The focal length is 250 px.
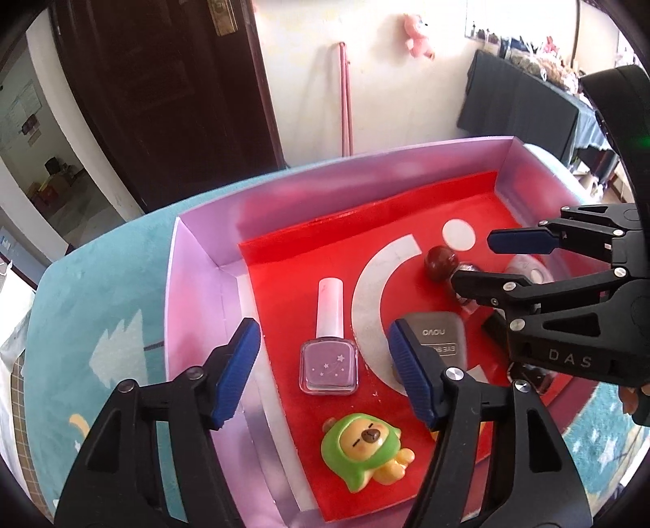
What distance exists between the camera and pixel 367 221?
0.195m

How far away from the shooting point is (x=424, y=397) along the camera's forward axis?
69 mm

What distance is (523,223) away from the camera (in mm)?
196

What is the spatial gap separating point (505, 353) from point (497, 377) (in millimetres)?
18

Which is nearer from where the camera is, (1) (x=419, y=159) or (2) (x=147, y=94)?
(1) (x=419, y=159)

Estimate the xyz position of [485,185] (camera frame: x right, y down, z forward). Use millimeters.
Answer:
(161, -74, 205)

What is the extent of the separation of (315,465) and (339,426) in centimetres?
4.4

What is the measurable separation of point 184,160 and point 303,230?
906 millimetres

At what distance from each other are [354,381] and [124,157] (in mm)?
1186

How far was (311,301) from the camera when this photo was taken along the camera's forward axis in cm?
17.6

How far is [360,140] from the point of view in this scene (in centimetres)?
118.8

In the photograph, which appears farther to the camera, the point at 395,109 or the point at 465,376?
the point at 395,109

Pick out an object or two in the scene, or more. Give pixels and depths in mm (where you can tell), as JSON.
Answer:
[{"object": "green-hooded bear figurine", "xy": [364, 451], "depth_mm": 91}, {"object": "grey eyeshadow compact", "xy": [437, 339], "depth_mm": 135}, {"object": "pink cap", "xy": [330, 309], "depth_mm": 156}, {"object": "teal tablecloth", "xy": [102, 293]}, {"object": "round brown cap", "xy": [441, 264], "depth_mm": 162}, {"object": "lilac-walled box", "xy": [195, 284], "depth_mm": 147}]

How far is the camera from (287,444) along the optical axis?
0.124 m

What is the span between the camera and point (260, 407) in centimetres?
13.9

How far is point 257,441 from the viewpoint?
125 mm

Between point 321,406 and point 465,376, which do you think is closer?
point 465,376

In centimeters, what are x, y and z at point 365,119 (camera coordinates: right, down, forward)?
(20.2, -68.8, 108.3)
